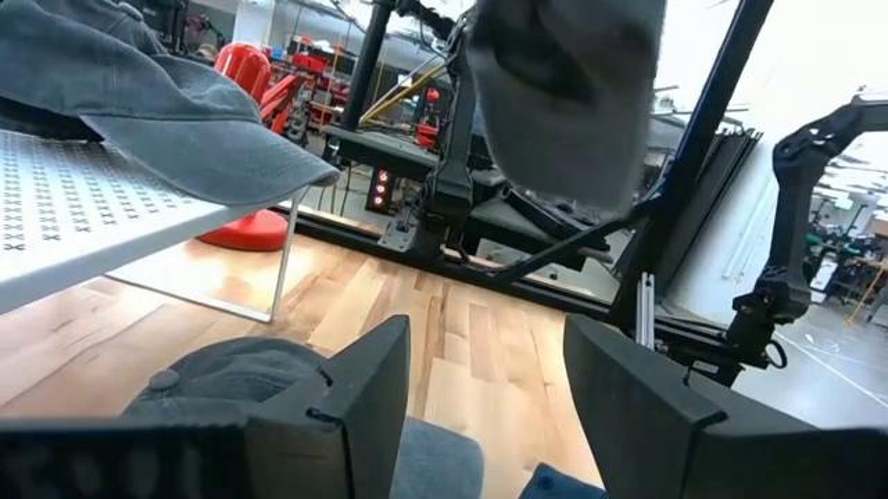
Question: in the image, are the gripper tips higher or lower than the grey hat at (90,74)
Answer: lower

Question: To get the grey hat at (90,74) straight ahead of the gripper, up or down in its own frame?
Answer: up

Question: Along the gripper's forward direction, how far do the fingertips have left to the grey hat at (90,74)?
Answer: 0.213 m

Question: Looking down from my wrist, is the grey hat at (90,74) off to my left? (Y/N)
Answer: Y

